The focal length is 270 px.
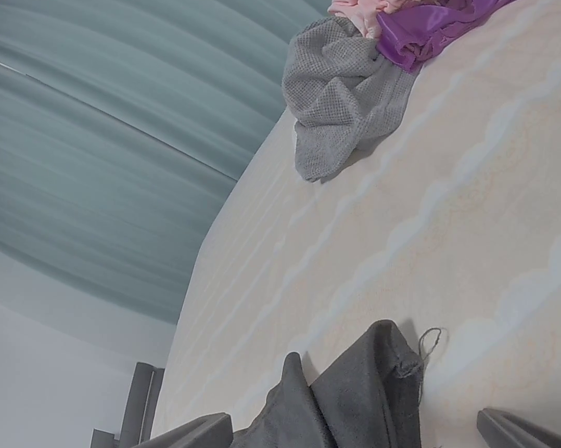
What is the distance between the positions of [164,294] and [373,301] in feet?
8.27

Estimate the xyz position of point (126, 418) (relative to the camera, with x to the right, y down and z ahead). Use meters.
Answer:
(-1.300, 1.401, 1.681)

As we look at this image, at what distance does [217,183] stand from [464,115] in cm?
164.2

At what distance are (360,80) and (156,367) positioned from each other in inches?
106.97

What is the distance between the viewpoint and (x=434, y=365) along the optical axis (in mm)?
89

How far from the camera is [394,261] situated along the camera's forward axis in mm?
141

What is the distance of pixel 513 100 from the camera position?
0.375 ft

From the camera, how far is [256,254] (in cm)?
39.7

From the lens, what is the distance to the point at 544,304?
6.1cm

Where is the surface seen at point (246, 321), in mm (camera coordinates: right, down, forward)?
(-43, 112, 307)

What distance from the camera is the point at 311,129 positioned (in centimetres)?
28.8

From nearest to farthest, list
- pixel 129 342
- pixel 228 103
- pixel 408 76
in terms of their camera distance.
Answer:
pixel 408 76
pixel 228 103
pixel 129 342

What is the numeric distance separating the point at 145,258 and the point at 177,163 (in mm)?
867

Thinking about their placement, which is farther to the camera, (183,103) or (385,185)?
(183,103)

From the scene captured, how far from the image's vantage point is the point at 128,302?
94.54 inches

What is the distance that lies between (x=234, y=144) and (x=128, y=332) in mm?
1987

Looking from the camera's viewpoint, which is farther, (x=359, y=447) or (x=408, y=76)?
(x=408, y=76)

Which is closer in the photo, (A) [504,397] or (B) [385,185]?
(A) [504,397]

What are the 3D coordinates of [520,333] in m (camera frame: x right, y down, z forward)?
(0.083, 0.035, 0.064)

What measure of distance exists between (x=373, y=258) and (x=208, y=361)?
13.23 inches

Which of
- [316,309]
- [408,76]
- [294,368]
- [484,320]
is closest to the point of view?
[484,320]

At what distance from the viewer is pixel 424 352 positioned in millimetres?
96

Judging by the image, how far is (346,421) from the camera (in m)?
0.10
